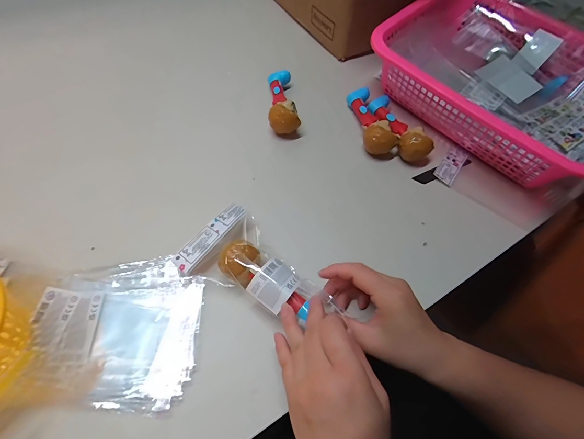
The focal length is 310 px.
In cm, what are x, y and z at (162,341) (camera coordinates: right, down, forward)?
(-13.2, 12.5, 31.4)

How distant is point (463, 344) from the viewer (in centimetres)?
30.6

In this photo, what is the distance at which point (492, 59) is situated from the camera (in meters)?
0.518

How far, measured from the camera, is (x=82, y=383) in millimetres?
294

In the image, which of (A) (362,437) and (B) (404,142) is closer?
(A) (362,437)

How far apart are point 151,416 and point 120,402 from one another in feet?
0.106

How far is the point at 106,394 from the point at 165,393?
5.5 cm

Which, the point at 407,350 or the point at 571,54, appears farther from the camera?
the point at 571,54

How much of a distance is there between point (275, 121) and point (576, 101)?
1.502 ft

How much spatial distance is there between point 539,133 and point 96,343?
2.024 feet

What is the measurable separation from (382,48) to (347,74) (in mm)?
123

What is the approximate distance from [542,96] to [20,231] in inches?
34.40

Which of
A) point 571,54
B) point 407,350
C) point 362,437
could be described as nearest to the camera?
point 362,437

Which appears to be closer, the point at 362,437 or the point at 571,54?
the point at 362,437

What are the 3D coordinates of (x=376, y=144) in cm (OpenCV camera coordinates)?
(12.0, -10.7, 43.3)

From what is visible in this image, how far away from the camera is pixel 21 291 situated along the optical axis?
1.111 feet

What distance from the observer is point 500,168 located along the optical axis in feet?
1.452

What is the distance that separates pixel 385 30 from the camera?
0.440 meters

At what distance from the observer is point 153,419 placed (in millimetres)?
285

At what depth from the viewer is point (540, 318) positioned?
0.611 meters

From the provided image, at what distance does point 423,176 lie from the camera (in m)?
0.443

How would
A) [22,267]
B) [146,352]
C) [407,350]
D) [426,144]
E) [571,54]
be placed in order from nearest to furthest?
1. [407,350]
2. [146,352]
3. [22,267]
4. [426,144]
5. [571,54]

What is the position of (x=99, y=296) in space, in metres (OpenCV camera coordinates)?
(-0.208, 0.084, 0.333)
